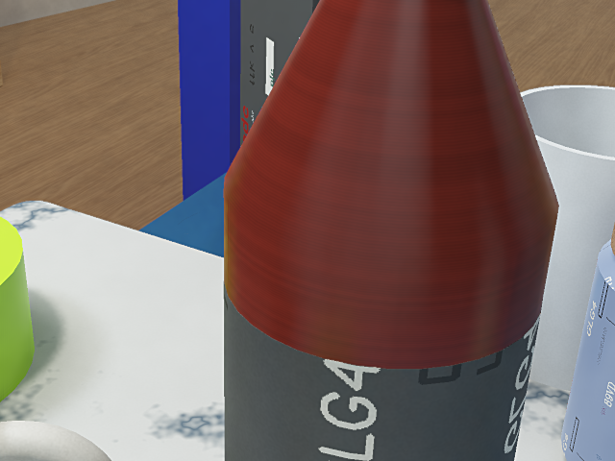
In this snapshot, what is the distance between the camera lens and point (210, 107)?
142.0 cm

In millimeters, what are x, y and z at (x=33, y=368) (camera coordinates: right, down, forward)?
(-112, 56, 378)

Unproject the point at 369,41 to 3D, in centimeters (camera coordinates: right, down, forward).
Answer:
(1.1, -3.3, 15.9)

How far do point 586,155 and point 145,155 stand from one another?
1.95 m

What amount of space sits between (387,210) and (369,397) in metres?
0.04

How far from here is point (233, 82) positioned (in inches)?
55.05

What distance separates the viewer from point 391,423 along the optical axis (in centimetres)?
17.4

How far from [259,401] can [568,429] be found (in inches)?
7.15

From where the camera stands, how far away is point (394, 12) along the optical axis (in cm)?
15.8

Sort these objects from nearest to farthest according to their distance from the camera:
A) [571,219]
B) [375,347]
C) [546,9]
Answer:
[375,347]
[571,219]
[546,9]

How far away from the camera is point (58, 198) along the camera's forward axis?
1.98 m

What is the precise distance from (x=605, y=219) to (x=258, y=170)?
20.8cm

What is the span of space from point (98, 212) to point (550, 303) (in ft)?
5.42

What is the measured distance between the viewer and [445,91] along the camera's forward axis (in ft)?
0.52

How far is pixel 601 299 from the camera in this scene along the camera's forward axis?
300 mm

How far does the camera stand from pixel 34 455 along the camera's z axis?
0.23 m

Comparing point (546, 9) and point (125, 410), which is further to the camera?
point (546, 9)

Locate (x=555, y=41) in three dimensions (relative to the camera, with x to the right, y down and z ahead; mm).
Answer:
(878, -667, 3262)

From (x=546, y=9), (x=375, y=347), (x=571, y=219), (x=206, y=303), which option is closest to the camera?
(x=375, y=347)

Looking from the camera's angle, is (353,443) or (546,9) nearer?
(353,443)

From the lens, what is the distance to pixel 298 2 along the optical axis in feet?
1.41
